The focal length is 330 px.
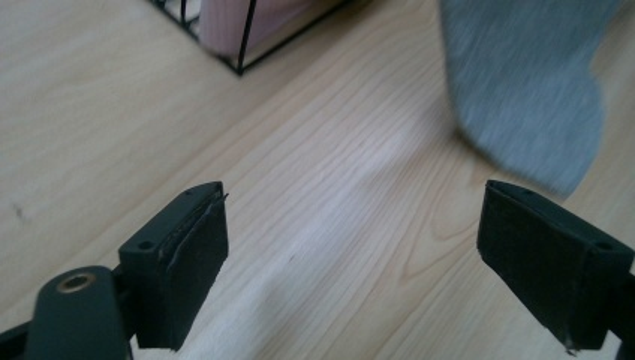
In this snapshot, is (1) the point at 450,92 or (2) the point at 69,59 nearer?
(1) the point at 450,92

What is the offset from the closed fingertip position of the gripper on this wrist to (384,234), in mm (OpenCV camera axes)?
(26, 22, 60)

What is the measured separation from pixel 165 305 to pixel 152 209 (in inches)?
4.98

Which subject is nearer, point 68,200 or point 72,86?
point 68,200

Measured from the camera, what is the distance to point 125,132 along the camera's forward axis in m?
0.20

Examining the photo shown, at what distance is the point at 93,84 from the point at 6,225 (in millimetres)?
97

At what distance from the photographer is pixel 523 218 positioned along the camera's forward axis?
0.07 m

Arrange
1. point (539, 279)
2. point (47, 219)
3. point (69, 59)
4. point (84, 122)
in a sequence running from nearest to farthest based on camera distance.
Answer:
1. point (539, 279)
2. point (47, 219)
3. point (84, 122)
4. point (69, 59)

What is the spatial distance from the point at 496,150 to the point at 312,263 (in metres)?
0.13

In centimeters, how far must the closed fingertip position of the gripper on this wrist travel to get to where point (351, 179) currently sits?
7.5

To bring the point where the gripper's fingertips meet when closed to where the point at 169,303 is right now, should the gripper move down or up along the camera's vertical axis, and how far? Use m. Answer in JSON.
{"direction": "down", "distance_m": 0.017}

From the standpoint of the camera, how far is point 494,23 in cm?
17.3

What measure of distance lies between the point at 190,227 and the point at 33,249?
0.15m

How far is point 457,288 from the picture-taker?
0.16 meters

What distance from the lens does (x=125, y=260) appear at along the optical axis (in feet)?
0.20

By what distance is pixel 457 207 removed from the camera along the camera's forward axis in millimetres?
182

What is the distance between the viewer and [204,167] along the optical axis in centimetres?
18.8

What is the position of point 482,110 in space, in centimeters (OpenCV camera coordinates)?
(10.1, -4.3, 19.8)

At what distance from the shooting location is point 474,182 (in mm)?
190

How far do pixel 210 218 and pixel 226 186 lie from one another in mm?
107

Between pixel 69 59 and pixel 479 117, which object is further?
pixel 69 59

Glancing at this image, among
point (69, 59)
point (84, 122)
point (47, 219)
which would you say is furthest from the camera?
point (69, 59)

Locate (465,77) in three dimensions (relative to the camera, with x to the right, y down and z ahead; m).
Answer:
(0.084, -0.059, 0.186)

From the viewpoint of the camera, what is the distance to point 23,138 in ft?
0.63

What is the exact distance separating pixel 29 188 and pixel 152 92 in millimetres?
86

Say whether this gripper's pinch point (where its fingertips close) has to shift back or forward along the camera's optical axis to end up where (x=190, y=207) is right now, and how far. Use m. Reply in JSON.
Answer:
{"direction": "back", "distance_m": 0.037}

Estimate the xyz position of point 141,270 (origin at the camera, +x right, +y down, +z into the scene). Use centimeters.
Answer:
(-3.4, 1.7, 6.2)
